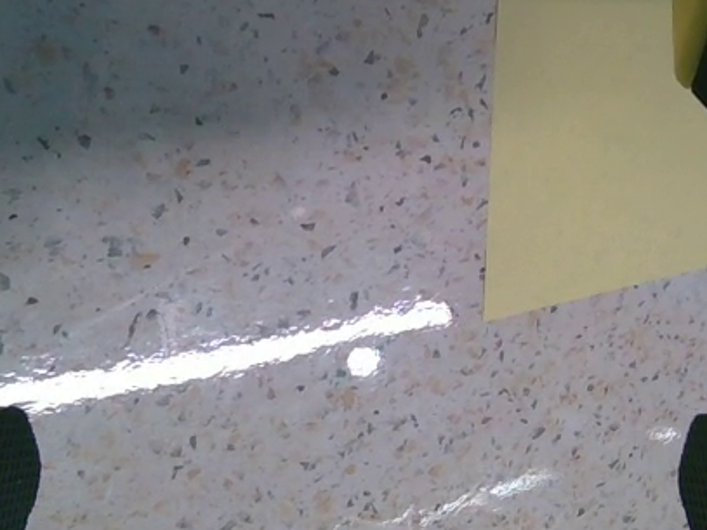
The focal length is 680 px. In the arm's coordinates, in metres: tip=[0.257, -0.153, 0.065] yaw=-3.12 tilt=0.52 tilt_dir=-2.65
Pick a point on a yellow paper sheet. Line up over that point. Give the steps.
Yellow paper sheet: at (619, 186)
Spot straight below the gripper: (237, 302)
Error right in the picture ≈ 0.105 m
Error up in the picture ≈ 0.015 m
Picture right, in the arm's axes = (cos(yaw), sin(yaw)) = (cos(-3.12), sin(-3.12)) = (-1.000, -0.022)
Picture up, in the arm's axes = (-sin(yaw), cos(yaw)) = (0.022, -1.000)
Move = error right * picture right + error up * picture up = 0.105 * (-1.000, -0.022) + 0.015 * (0.022, -1.000) = (-0.105, -0.017) m
Target = tip + move = (0.257, -0.153) + (-0.105, -0.017) = (0.152, -0.170) m
Distance to move = sqrt((-0.105)^2 + (-0.017)^2) = 0.106 m
Lined up already (within 0.02 m)? 0.106 >= 0.02, so no
